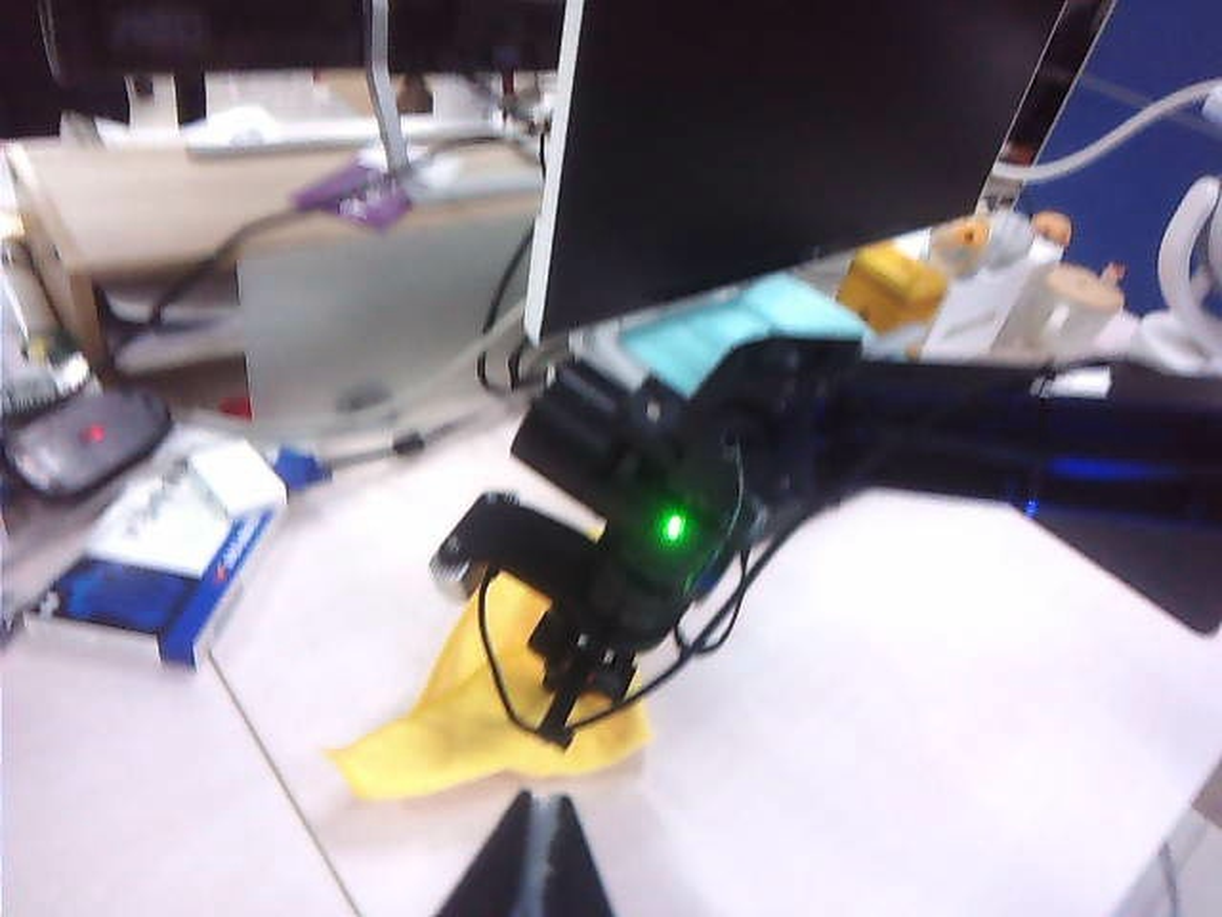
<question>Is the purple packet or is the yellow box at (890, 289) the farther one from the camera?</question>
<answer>The yellow box.</answer>
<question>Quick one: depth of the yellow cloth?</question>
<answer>Approximately 488 mm.</answer>
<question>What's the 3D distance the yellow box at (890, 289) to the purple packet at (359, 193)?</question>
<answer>Approximately 491 mm.</answer>
